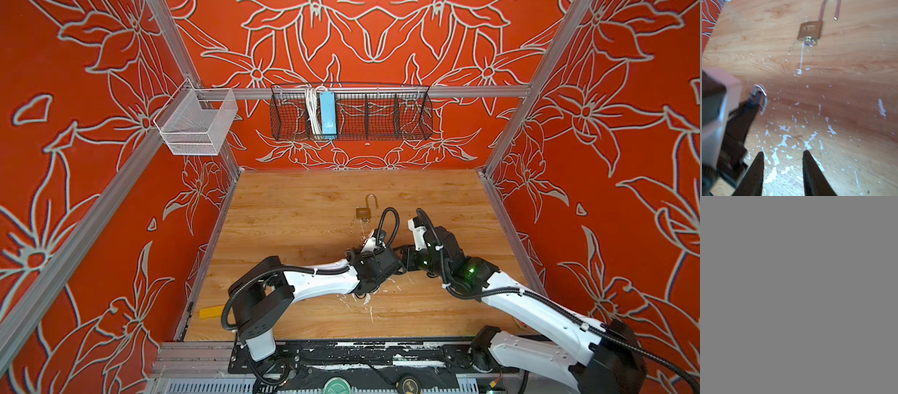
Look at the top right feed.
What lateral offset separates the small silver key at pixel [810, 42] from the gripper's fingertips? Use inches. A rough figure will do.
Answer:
Right by 3in.
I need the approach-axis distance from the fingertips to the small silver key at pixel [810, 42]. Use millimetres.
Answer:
About 262mm.
